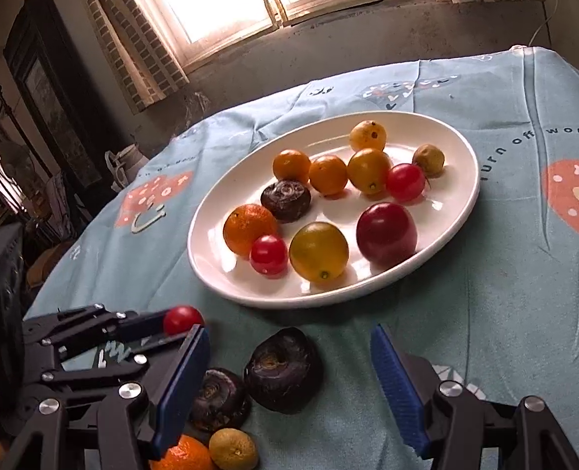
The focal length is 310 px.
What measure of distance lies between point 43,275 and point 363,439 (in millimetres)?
2152

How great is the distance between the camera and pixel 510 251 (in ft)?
0.50

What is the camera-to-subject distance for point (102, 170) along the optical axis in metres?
1.44

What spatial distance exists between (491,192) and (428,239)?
7.0 centimetres

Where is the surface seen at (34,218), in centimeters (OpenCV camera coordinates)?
(-247.1, -19.9, 219.6)

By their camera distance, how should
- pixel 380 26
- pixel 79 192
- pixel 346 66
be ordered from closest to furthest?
pixel 380 26, pixel 346 66, pixel 79 192

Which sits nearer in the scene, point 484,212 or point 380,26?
point 484,212

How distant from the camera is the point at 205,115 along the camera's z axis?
1.17m

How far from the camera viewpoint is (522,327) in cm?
11.8

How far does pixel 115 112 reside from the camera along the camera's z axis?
1402 millimetres

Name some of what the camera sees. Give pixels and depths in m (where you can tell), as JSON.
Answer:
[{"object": "plate", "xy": [455, 220]}, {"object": "small yellow fruit", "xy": [232, 450], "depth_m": 0.125}, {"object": "light blue cloth", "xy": [545, 300], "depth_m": 0.119}]

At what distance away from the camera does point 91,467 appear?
0.15m

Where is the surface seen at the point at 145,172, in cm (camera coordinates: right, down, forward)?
(-30.2, -13.5, 58.4)

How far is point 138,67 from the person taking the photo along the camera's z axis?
1.01m

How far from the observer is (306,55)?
38.23 inches

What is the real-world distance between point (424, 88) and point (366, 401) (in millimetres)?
377

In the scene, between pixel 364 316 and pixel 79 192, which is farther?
pixel 79 192

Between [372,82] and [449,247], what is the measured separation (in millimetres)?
395
